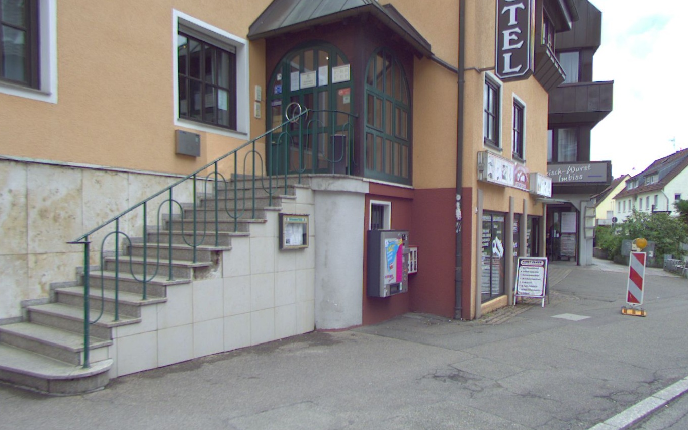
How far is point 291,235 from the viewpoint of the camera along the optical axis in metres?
6.89

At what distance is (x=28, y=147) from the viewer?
558cm

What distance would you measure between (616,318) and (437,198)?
3.95 meters

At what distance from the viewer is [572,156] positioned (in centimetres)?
1978

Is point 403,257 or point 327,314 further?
point 403,257

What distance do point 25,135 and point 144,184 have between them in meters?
1.56

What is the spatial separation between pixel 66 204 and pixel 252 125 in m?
3.42

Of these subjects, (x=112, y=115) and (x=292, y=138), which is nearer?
(x=112, y=115)

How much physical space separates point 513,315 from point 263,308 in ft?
16.5

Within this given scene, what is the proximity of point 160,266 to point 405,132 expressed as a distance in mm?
5455

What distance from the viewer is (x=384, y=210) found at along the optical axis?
875cm

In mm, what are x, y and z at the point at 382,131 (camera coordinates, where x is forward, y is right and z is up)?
(8373, 644, 1336)

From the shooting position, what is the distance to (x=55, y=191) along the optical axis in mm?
5816

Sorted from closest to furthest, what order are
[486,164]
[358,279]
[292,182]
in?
[292,182] → [358,279] → [486,164]

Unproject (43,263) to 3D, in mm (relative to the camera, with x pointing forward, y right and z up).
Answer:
(5678, -3446, -534)

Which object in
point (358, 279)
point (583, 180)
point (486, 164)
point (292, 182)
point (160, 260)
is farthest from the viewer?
point (583, 180)

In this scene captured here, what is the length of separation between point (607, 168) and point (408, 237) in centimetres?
1292

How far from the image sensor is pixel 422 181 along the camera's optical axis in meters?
9.38

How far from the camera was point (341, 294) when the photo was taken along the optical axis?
24.2ft

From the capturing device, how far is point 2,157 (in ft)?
17.6

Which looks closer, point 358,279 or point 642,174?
point 358,279

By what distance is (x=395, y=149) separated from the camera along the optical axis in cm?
968

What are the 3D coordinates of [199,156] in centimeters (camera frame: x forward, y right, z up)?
(754, -216, 84)
